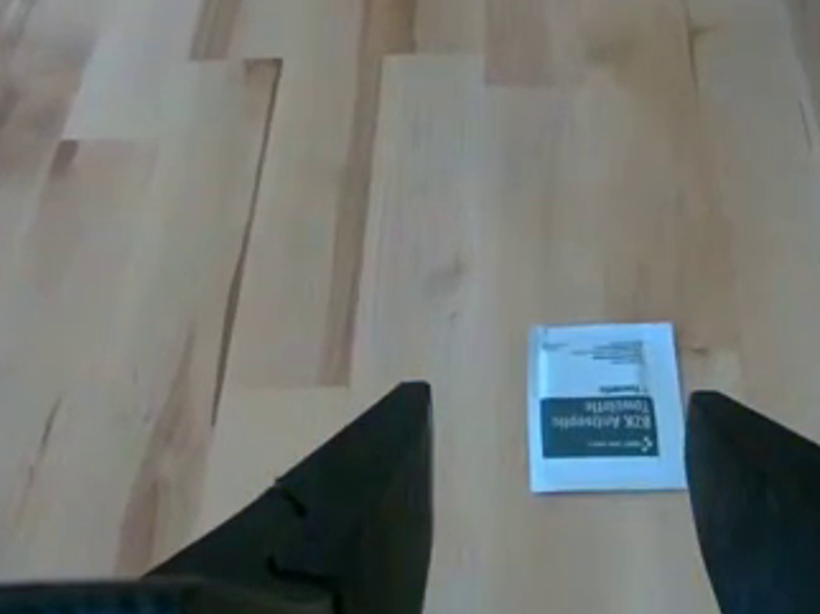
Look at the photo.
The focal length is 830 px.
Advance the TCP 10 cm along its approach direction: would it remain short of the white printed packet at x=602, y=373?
Yes.
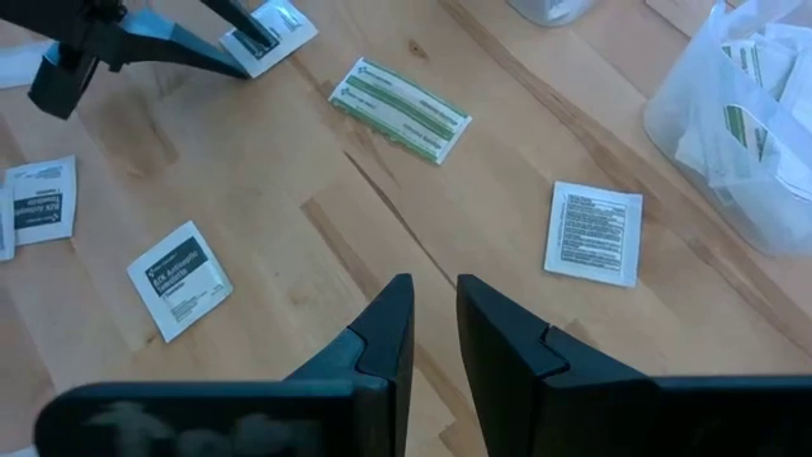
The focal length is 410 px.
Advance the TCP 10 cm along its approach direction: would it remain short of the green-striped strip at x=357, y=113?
Yes.
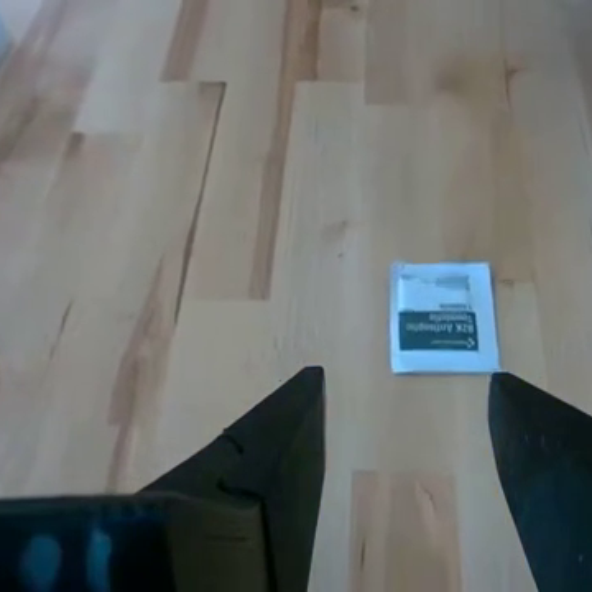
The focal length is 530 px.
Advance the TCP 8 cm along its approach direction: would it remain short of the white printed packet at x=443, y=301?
Yes.
